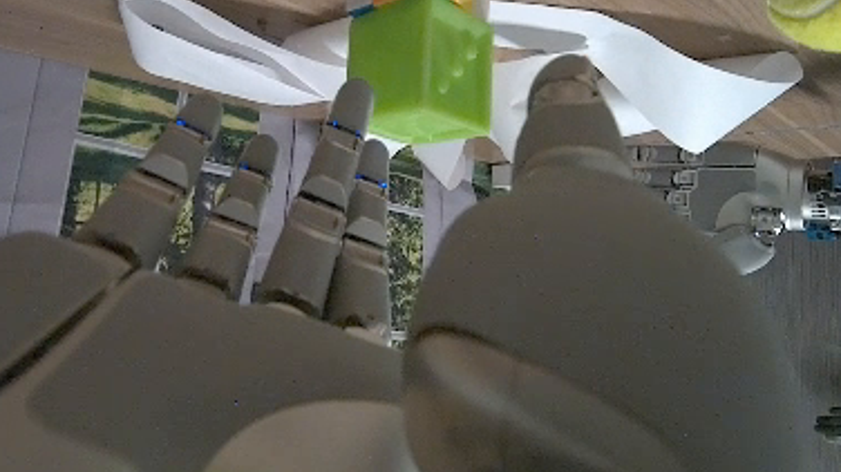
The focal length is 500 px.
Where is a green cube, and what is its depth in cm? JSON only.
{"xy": [419, 48], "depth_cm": 22.8}
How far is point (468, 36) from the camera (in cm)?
24.7
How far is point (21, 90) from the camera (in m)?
0.573
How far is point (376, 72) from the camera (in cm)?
24.6
